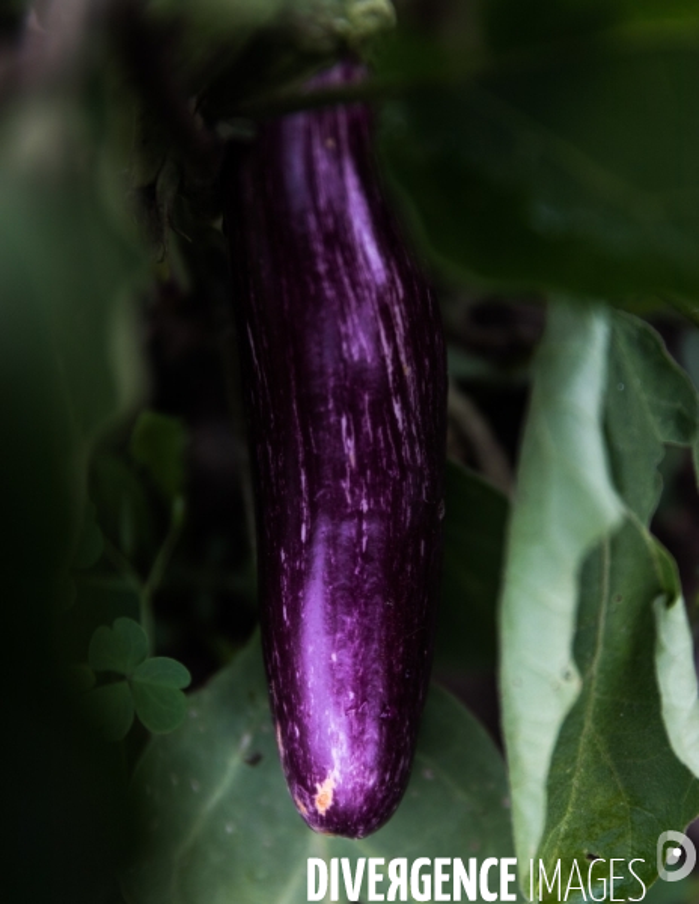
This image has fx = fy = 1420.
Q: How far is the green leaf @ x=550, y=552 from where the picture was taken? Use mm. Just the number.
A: 305
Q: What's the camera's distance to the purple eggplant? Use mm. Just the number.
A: 353
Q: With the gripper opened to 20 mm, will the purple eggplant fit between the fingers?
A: No
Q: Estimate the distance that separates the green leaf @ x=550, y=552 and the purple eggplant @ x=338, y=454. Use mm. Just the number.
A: 70
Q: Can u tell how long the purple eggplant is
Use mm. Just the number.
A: 188
